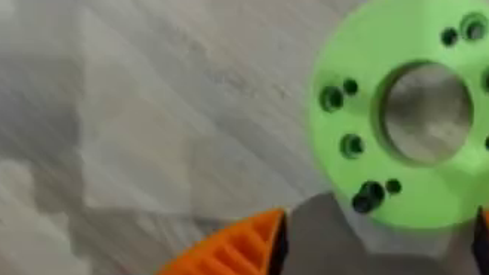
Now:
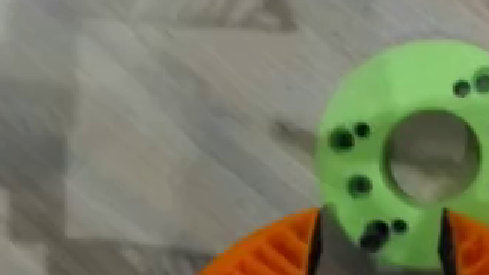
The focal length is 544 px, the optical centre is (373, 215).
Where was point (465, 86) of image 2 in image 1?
[454, 34]
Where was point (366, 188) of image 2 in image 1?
[360, 148]
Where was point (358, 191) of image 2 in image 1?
[352, 151]
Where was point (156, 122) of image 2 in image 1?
[158, 90]
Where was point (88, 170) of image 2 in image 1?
[99, 140]
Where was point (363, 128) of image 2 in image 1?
[351, 84]
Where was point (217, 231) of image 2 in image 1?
[222, 195]
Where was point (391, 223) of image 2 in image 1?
[385, 184]
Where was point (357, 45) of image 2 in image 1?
out of view
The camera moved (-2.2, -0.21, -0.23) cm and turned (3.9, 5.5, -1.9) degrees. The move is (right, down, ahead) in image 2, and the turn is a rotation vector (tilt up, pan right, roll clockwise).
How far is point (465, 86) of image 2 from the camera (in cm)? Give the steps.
Match in image 1: (454, 34)
Lens distortion: small
With the camera's turn undone = (454, 34) rotated by (-3.9, -5.5, 1.9) degrees = (405, 78)
Parallax in x = 405 - 465 = -60 px
Pixels from centre = 405 - 373 = 32 px
Depth = (focal length * move right - pixels from centre * move ahead) / parallax = (544 * (-2.2) - 32 * (-0.23)) / (-60) = (-1196.8 - (-7.36)) / (-60) = -1189.44 / (-60) = 19.8 cm
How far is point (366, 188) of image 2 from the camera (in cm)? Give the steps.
Match in image 1: (360, 148)
Lens distortion: small
With the camera's turn undone = (360, 148) rotated by (-3.9, -5.5, 1.9) degrees = (309, 184)
Parallax in x = 309 - 366 = -57 px
Pixels from centre = 309 - 373 = -64 px
Depth = (focal length * move right - pixels from centre * move ahead) / parallax = (544 * (-2.2) - (-64) * (-0.23)) / (-57) = (-1196.8 - 14.72) / (-57) = -1211.52 / (-57) = 21.3 cm
